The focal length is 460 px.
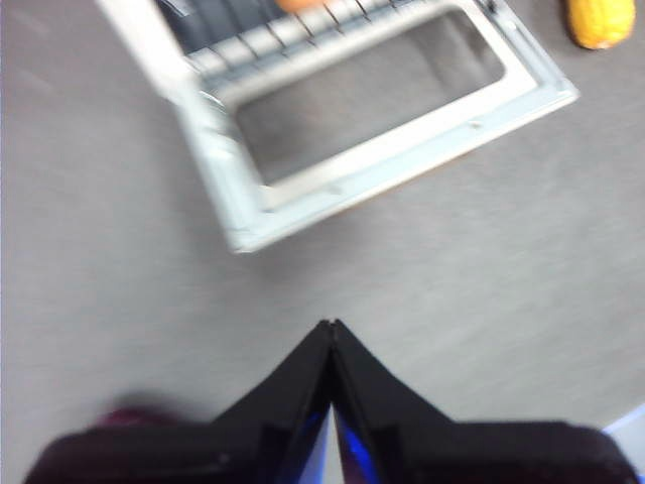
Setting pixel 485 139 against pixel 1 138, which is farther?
pixel 1 138

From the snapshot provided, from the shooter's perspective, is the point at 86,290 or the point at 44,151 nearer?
the point at 86,290

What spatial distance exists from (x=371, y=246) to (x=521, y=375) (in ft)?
0.510

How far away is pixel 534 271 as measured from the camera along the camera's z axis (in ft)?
1.251

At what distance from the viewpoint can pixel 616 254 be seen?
15.08 inches

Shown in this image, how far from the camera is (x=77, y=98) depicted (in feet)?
1.435

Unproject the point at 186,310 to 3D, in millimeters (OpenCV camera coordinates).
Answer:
(-119, 56, 380)

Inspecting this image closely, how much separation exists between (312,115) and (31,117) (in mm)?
265

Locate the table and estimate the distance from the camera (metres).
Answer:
(101, 252), 0.395 metres

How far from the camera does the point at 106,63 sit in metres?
0.448

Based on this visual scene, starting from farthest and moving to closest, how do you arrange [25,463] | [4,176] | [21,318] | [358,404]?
[4,176]
[21,318]
[25,463]
[358,404]

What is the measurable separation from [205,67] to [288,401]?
1.149ft

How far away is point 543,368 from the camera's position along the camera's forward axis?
0.361 metres

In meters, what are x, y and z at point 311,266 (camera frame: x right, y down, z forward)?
(-0.015, 0.020, 0.388)

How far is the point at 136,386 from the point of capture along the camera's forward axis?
1.193 ft

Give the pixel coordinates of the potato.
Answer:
[299, 4]

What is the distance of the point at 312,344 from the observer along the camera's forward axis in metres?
0.112

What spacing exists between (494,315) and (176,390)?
0.261 meters

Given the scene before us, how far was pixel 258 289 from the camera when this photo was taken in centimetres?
38.4
